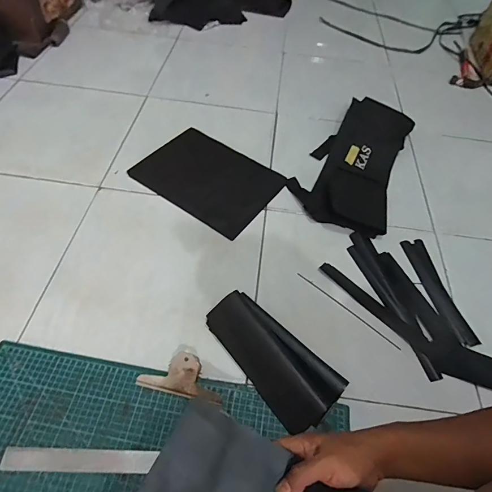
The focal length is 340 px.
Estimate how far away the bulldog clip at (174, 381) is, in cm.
56.3
